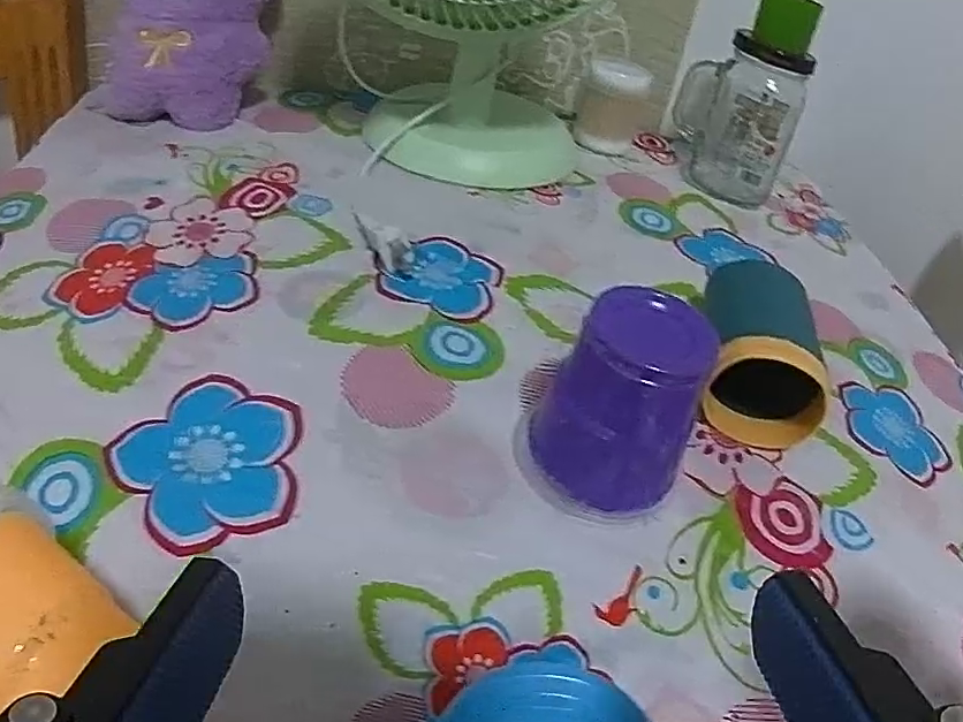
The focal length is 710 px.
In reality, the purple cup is 5.8 cm wide.
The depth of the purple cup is 26.5 cm.
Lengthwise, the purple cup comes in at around 9.2 cm.
